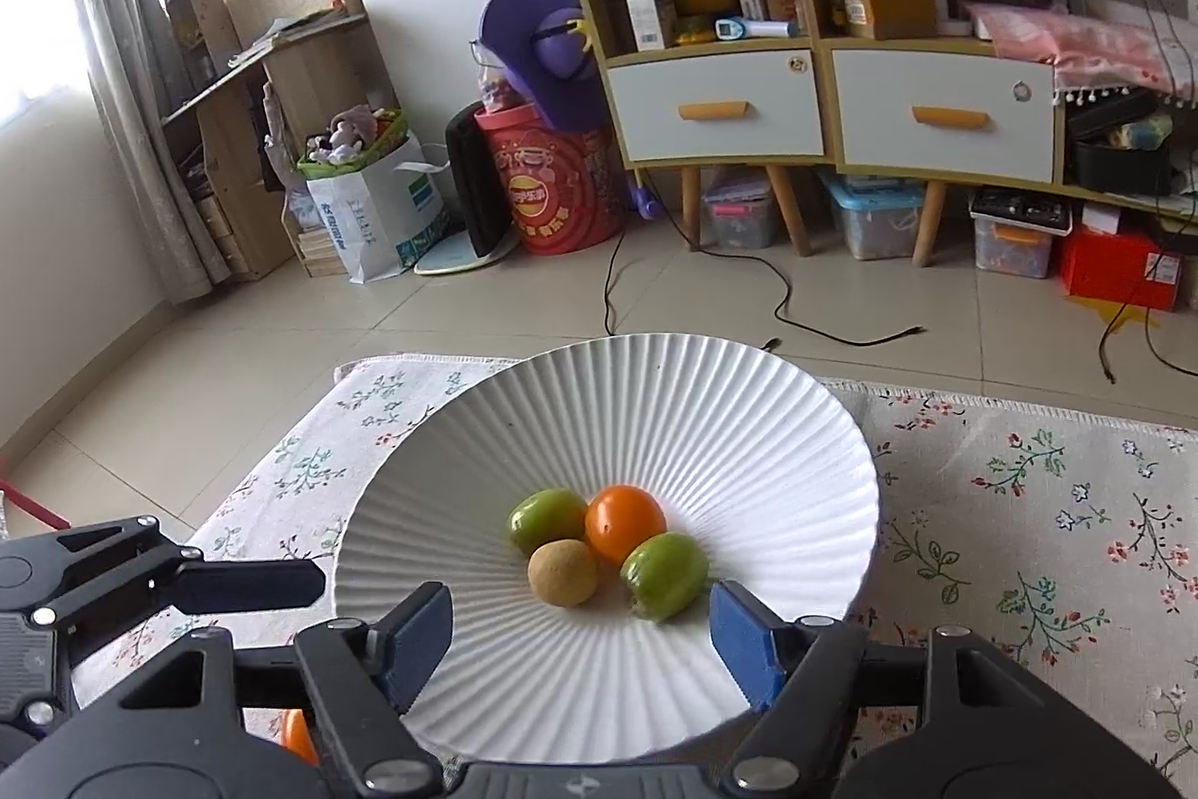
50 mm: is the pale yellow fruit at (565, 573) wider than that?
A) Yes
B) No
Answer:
B) No
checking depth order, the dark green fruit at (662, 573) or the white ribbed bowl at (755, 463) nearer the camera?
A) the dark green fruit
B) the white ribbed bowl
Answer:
A) the dark green fruit
